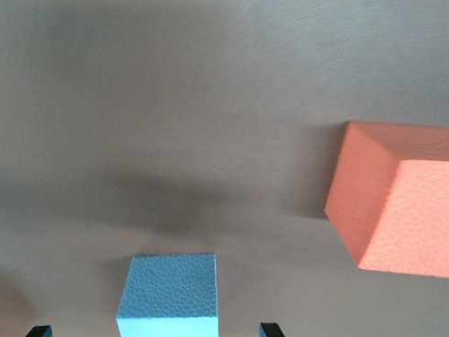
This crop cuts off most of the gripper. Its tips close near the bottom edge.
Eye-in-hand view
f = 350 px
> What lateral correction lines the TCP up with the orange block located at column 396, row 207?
11.0 centimetres to the right
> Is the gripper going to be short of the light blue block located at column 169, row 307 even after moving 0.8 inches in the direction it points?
yep
